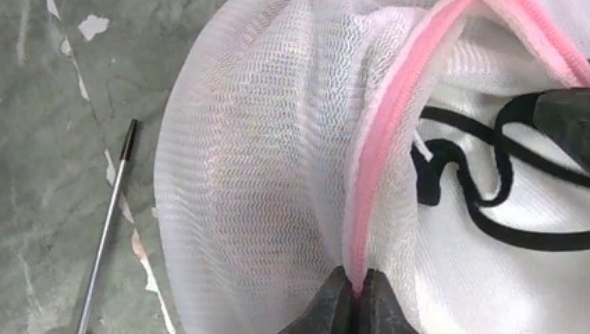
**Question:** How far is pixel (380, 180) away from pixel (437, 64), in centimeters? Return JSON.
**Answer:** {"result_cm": 3.2}

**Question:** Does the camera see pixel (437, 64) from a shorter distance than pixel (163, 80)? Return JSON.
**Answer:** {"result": true}

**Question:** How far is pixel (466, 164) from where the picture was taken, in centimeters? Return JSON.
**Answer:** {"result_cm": 17.1}

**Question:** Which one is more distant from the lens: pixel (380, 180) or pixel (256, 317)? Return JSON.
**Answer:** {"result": "pixel (256, 317)"}

